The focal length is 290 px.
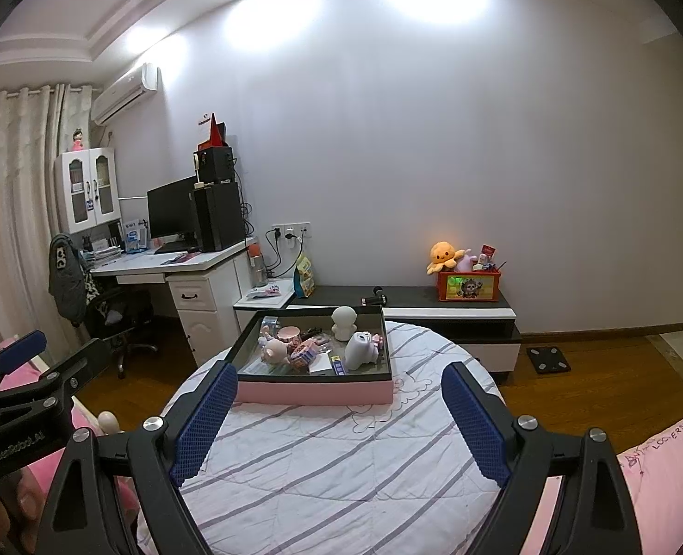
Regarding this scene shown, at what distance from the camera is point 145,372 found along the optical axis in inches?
60.93

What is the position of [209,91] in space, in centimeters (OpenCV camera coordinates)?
(-87.5, -126.5, 147.5)

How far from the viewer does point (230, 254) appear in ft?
4.855

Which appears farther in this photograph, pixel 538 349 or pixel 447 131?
pixel 538 349

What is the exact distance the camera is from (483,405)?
0.079m

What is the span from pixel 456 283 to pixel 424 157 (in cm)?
68.5

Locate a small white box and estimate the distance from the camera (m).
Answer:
[322, 364], 0.473 m

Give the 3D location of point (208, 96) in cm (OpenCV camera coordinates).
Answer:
(-89.0, -123.3, 149.1)

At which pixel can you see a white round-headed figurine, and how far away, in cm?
[344, 322], 56.7 cm

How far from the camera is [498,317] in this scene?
1.188 meters

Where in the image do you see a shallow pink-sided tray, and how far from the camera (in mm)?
(315,392), 401 mm

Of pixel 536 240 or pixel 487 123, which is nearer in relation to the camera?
pixel 487 123

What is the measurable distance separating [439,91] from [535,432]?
5.404ft

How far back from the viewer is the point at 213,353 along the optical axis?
146.1cm

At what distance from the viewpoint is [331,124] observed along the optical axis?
1.427 meters

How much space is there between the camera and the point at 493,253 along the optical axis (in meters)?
1.460

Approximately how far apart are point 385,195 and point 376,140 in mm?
308

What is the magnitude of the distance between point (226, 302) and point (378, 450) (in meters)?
1.305

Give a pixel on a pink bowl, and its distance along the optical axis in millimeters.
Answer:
[289,334], 519 millimeters

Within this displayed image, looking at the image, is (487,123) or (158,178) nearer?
(487,123)

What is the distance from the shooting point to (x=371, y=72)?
1.278 m
